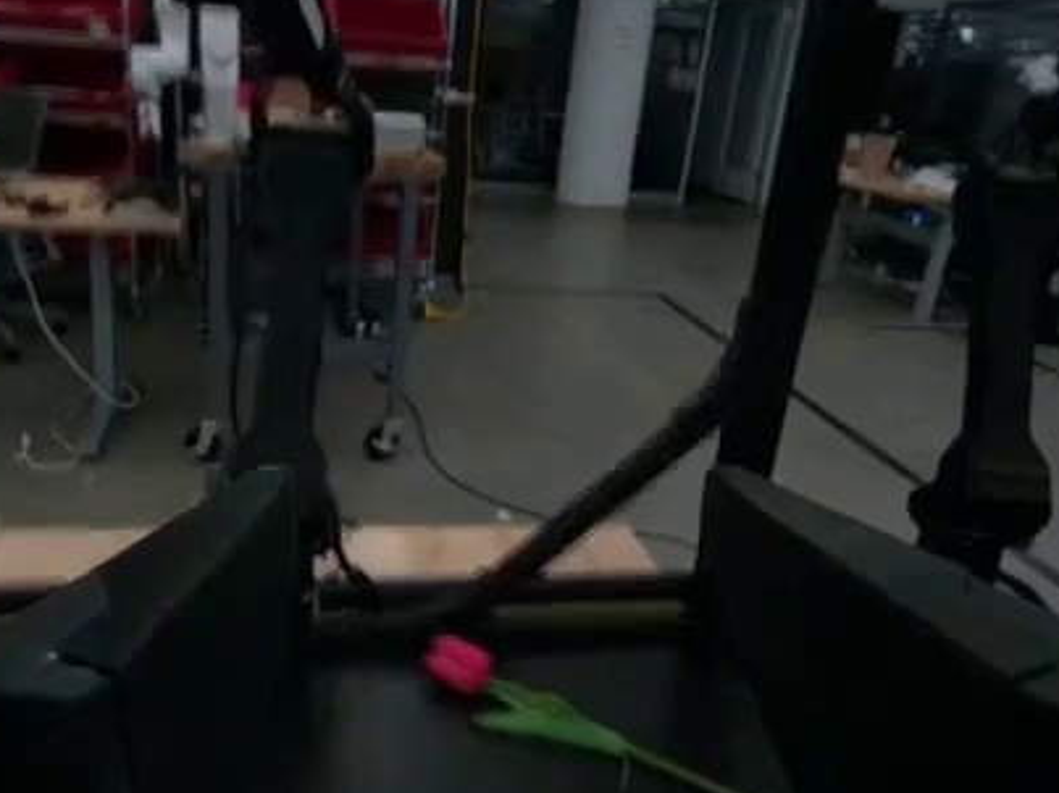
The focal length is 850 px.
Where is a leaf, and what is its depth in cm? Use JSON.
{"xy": [568, 731], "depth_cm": 58.7}
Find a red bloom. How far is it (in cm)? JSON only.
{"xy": [458, 660], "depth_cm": 62.3}
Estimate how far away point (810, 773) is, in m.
0.082
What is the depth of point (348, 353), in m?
3.419
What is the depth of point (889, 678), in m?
0.070
